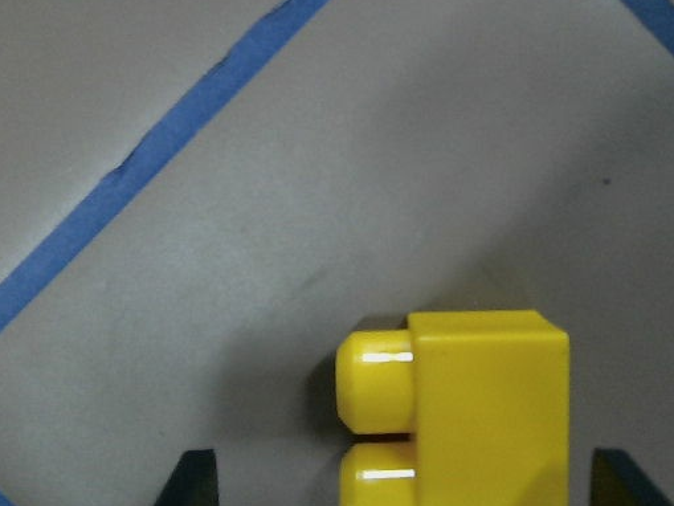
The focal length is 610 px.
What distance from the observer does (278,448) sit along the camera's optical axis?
18.2 cm

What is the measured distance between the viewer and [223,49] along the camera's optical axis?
0.557 feet

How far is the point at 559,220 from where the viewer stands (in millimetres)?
171

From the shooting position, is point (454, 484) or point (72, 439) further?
point (72, 439)

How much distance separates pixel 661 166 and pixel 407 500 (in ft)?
0.373

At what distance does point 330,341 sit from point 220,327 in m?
0.032

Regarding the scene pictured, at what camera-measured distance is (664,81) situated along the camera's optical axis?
0.165 m

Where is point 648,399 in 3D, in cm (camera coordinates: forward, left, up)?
(17.5, -9.0, -4.3)

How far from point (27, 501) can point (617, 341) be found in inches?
7.07

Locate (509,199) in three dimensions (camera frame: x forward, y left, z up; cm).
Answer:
(17.1, -4.9, 1.5)

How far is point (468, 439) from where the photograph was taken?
0.488 feet

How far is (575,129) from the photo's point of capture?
16.7 centimetres

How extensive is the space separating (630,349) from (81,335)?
0.158 meters

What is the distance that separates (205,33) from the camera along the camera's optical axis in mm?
169

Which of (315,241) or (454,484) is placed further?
(315,241)

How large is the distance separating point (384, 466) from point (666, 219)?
4.09 inches

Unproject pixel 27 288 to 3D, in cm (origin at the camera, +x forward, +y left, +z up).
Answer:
(18.0, 8.9, -1.0)

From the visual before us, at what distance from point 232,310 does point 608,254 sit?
4.27 inches

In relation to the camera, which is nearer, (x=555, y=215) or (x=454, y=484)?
(x=454, y=484)

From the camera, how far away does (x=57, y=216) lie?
177mm

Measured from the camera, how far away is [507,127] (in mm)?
168
